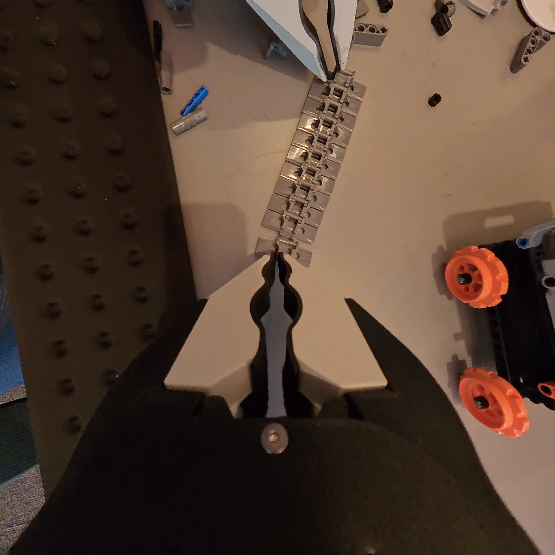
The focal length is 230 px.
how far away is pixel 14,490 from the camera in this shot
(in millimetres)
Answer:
Roughly 832 millimetres from the viewpoint.
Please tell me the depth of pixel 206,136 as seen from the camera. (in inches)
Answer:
It's roughly 6.3 inches from the lens.
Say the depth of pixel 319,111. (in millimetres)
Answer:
About 166 millimetres.
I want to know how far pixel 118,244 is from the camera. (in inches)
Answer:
I'd estimate 5.3 inches.
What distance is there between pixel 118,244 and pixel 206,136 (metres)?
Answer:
~0.092 metres
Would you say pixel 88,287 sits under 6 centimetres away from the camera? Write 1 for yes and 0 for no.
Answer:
0
